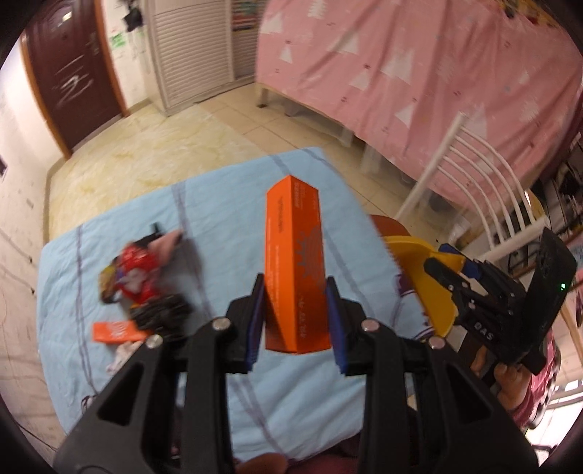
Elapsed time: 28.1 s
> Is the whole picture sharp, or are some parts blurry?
Some parts are blurry, including the pile of items on the left side of the table.
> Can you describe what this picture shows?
A gripper with dark jaws holds a long orange box above a table with a light blue cover, with assorted items on the left, a second black gripper on the right, and a pink cloth and white chair behind.
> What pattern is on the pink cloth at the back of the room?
It has pale star-like shapes scattered over the pink.
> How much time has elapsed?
28.1 s
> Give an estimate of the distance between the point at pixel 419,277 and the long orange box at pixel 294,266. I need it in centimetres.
48.7 cm
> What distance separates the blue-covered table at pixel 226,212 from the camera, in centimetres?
28.9 cm
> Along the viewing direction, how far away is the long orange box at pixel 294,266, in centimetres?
9.9 cm
